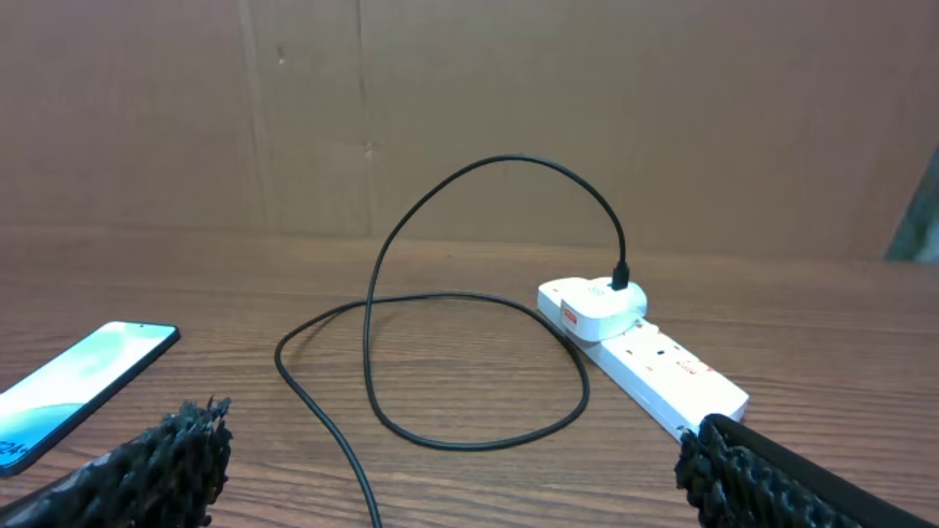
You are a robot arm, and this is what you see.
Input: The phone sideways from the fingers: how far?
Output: left: 304 mm
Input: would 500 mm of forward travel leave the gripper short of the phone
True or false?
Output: false
